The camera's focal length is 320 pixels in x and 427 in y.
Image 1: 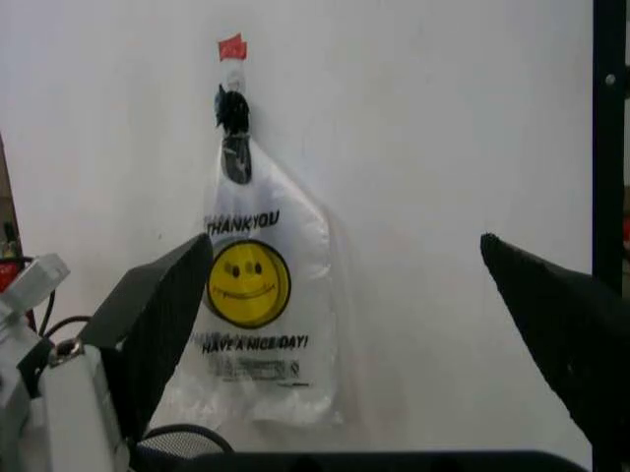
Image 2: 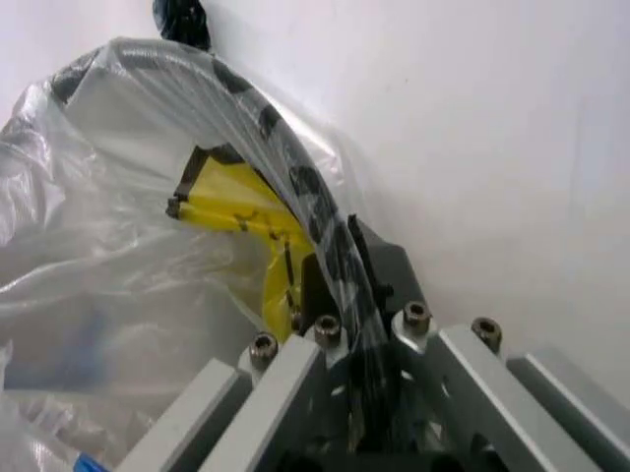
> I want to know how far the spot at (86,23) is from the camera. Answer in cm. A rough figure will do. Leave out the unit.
46
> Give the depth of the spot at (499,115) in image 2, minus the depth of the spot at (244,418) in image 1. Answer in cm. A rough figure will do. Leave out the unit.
-23
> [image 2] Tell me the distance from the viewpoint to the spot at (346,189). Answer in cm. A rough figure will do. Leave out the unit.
40
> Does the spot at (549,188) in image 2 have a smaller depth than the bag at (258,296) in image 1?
Yes.
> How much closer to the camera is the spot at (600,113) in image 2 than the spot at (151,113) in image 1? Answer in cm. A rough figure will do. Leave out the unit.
36
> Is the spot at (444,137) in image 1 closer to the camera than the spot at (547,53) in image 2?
No.
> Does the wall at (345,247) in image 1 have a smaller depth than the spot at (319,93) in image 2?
No.
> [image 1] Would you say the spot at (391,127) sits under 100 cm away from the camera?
Yes.
